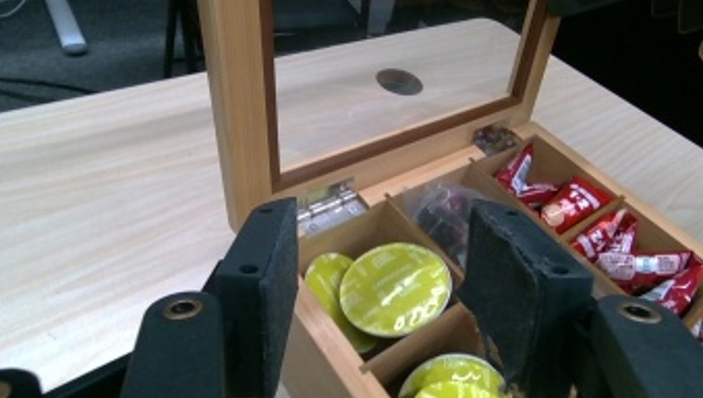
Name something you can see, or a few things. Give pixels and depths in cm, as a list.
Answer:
- capsule (395, 287): 21.1 cm

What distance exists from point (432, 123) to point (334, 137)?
0.229ft

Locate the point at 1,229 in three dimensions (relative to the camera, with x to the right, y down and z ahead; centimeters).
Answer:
(-21.5, 1.8, 27.0)

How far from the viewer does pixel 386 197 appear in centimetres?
24.2

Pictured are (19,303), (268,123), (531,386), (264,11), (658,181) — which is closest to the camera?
(531,386)

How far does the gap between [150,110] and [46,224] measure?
0.434 feet

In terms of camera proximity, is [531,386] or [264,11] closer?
[531,386]

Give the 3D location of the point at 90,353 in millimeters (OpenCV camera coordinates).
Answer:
(-136, 81, 229)

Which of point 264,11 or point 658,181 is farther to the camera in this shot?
point 658,181

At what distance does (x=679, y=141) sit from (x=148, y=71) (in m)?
1.472

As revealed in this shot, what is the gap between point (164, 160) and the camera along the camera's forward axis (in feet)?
1.099

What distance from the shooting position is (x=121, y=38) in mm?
1588

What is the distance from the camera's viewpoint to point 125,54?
1.528 m

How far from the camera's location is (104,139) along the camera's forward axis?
339 mm

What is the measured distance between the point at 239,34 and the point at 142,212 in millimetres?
179

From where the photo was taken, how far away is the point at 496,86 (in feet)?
0.972

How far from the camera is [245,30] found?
0.545 feet

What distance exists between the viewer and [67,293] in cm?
25.0
